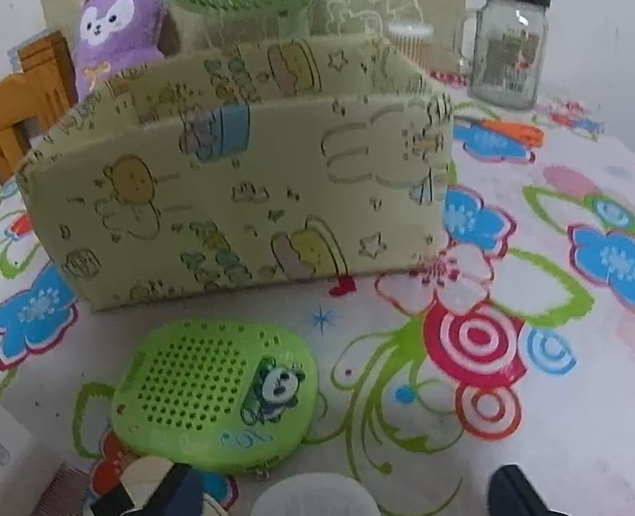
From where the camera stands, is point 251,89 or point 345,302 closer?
point 345,302

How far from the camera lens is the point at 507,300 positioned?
204mm

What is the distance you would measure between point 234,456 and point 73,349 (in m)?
0.12

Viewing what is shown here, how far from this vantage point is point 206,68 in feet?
0.91

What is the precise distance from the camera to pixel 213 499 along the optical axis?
5.44 inches

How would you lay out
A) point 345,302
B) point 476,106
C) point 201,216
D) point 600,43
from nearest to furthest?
point 201,216
point 345,302
point 476,106
point 600,43

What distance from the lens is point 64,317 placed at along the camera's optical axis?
0.22 metres

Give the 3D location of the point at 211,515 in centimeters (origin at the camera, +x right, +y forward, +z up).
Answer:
(-3.9, 12.4, -8.6)

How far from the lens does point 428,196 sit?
0.624 feet

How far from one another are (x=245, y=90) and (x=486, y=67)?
0.27 m

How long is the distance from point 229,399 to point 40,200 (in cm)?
12.5

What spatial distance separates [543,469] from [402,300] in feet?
0.35

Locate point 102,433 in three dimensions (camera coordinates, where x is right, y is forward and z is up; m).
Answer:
(-0.099, 0.163, -0.073)

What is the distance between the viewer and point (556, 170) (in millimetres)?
315

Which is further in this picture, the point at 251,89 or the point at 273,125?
the point at 251,89

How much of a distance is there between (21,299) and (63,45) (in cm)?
48.5

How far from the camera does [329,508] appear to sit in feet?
0.38

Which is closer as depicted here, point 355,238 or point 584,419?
point 584,419

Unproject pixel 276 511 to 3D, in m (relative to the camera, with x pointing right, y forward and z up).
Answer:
(-0.014, 0.118, -0.079)

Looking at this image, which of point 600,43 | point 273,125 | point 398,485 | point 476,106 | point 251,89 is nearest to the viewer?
point 398,485

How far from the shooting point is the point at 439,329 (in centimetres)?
19.2

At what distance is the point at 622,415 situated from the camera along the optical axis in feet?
0.48

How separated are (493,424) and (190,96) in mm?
281
